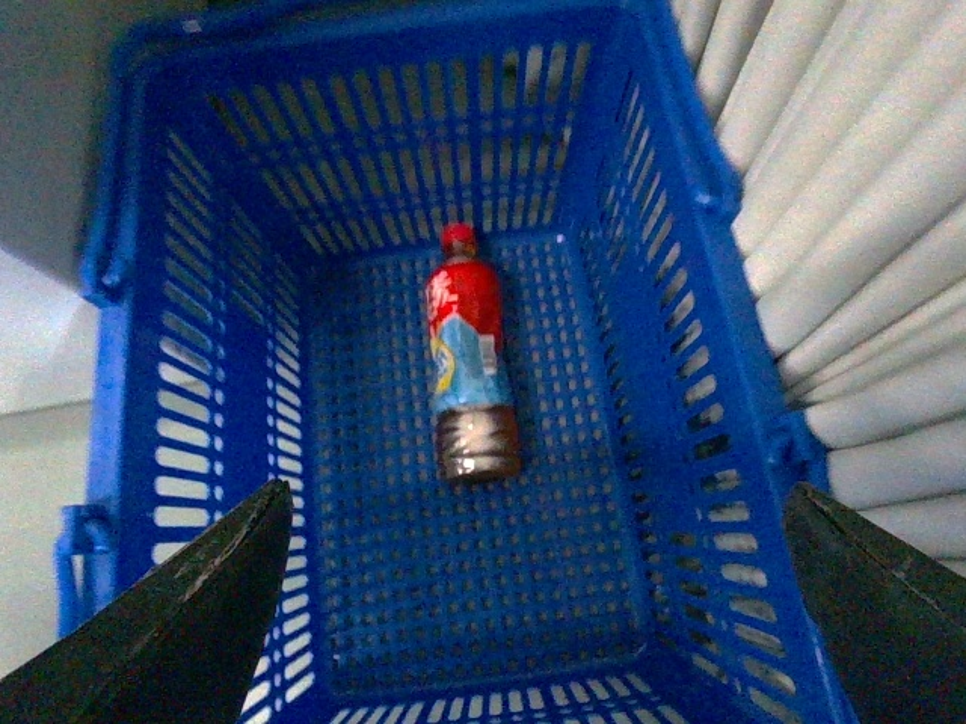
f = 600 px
Question: In this gripper camera view, is the drink too wide to fit between fingers that open to 3 centimeters? Answer yes or no.
Answer: Yes

Question: As the frame is displayed, does the basket located at [293, 151] sit down or up from the drink?
Answer: up

Question: If the robot picked up the drink, which horizontal direction would it need to carry it to reach the basket located at [293, 151]?
Answer: left

